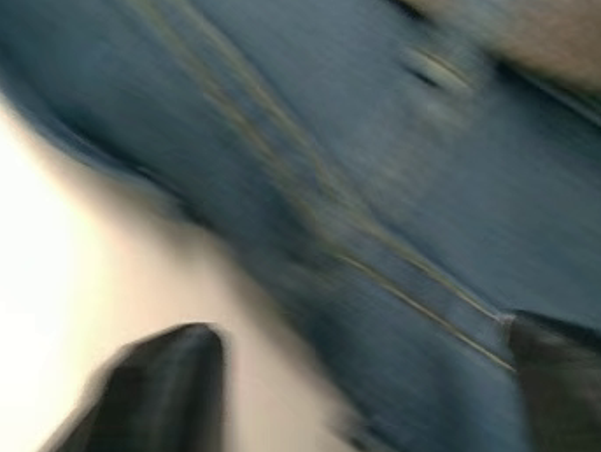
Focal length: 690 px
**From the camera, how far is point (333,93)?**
13.7 centimetres.

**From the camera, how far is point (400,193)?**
13.2 centimetres.

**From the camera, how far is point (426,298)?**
12.5 centimetres.

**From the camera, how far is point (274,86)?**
13.7 centimetres.

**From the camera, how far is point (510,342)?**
9.9 centimetres.

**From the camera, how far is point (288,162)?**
13.3 centimetres.

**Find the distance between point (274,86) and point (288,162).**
1.6 centimetres.

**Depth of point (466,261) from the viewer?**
12.7 centimetres.

